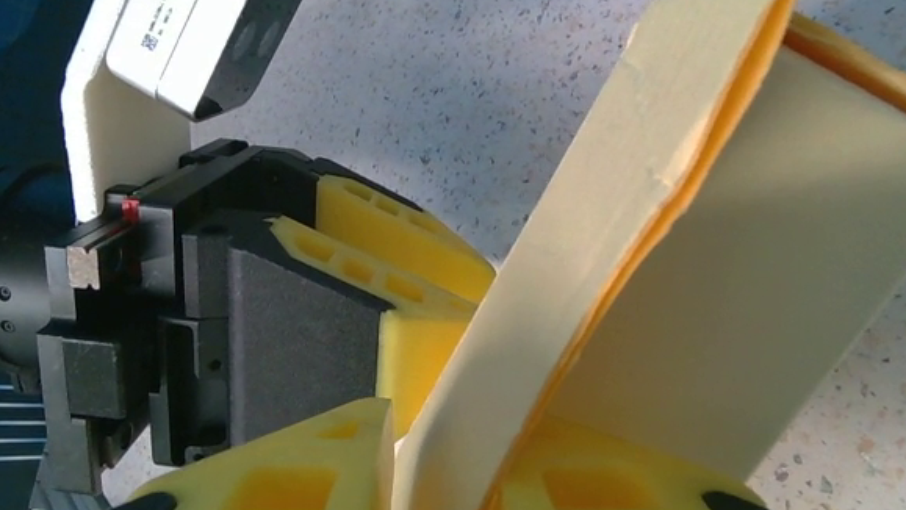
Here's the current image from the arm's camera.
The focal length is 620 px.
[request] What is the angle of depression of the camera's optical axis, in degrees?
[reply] 44°
